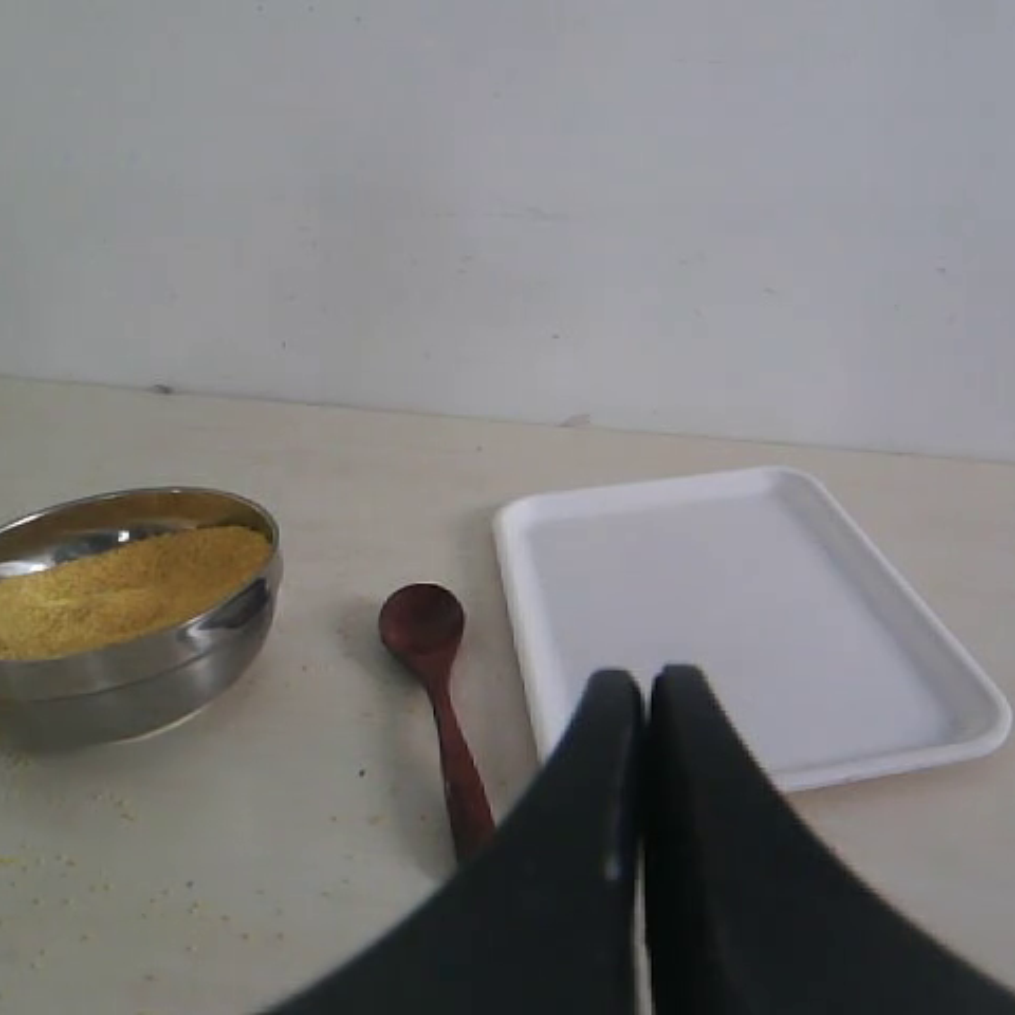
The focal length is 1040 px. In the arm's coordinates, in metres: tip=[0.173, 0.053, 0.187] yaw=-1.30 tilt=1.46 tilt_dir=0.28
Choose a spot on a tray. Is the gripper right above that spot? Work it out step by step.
Tray: at (745, 576)
Spot straight below the gripper: below the image
Gap right in the image ≈ 0.045 m
Gap up in the image ≈ 0.379 m
Image right, in the arm's axes = (cos(yaw), sin(yaw)) = (cos(-1.30), sin(-1.30)) = (0.267, -0.964)
Image up, in the arm's axes = (-sin(yaw), cos(yaw)) = (0.964, 0.267)
Move = gap right · image right + gap up · image up = 0.045 · (0.267, -0.964) + 0.379 · (0.964, 0.267) = (0.377, 0.058) m
New position = tip + move = (0.173, 0.053) + (0.377, 0.058) = (0.550, 0.111) m
Distance to move = √(0.377² + 0.058²) = 0.381 m
Lined up (within 0.02 m)? 0.381 ≥ 0.02, so no
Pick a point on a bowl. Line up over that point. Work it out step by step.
Bowl: at (119, 692)
Spot straight below the gripper: below the image
Gap right in the image ≈ -0.208 m
Gap up in the image ≈ 0.229 m
Image right, in the arm's axes = (cos(yaw), sin(yaw)) = (cos(-1.30), sin(-1.30)) = (0.267, -0.964)
Image up, in the arm's axes = (-sin(yaw), cos(yaw)) = (0.964, 0.267)
Move = gap right · image right + gap up · image up = -0.208 · (0.267, -0.964) + 0.229 · (0.964, 0.267) = (0.165, 0.262) m
New position = tip + move = (0.173, 0.053) + (0.165, 0.262) = (0.338, 0.315) m
Distance to move = √(0.165² + 0.262²) = 0.310 m
Lined up already (within 0.02 m)? 0.310 ≥ 0.02, so no
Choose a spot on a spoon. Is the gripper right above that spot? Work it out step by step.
Spoon: at (419, 618)
Spot straight below the gripper: below the image
Gap right in the image ≈ -0.117 m
Gap up in the image ≈ 0.324 m
Image right, in the arm's axes = (cos(yaw), sin(yaw)) = (cos(-1.30), sin(-1.30)) = (0.267, -0.964)
Image up, in the arm's axes = (-sin(yaw), cos(yaw)) = (0.964, 0.267)
Move = gap right · image right + gap up · image up = -0.117 · (0.267, -0.964) + 0.324 · (0.964, 0.267) = (0.281, 0.199) m
New position = tip + move = (0.173, 0.053) + (0.281, 0.199) = (0.454, 0.252) m
Distance to move = √(0.281² + 0.199²) = 0.344 m
Lined up (within 0.02 m)? 0.344 ≥ 0.02, so no
